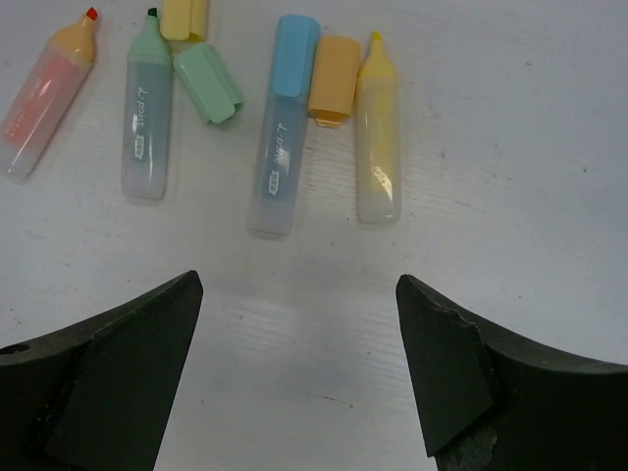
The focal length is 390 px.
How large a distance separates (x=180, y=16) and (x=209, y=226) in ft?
0.37

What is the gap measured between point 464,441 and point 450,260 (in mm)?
150

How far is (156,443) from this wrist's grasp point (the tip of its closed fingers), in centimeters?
7.0

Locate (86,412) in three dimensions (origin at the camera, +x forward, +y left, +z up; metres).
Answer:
(0.077, 0.046, -0.035)

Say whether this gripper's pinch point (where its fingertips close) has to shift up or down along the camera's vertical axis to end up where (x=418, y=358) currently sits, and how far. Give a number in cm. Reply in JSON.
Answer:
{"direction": "down", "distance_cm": 2.0}

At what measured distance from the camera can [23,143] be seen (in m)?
0.21

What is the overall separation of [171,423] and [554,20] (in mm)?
325

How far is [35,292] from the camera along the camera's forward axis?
23.0 cm

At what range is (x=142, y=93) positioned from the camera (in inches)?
8.16

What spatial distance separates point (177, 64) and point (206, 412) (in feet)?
0.66

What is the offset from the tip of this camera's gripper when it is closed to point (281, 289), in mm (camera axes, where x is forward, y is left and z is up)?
(77, 13, -12)

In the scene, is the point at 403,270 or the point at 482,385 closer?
the point at 482,385

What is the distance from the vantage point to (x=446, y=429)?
95 millimetres

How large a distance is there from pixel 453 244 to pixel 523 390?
0.17 meters

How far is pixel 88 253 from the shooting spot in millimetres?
227

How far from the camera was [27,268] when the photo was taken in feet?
0.75

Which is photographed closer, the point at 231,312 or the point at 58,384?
the point at 58,384

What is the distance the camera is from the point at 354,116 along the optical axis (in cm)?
21.8

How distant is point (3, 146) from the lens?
0.697ft

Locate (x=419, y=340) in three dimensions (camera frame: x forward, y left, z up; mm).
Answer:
(119, -33, -31)

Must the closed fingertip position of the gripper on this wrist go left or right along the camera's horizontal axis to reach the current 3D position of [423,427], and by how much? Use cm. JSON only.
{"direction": "right", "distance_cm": 4.0}

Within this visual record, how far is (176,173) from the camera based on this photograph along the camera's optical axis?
223 millimetres

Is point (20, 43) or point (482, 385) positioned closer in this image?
point (482, 385)

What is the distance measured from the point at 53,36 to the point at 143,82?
0.184 ft

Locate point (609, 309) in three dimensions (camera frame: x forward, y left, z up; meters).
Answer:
(0.224, -0.174, -0.040)
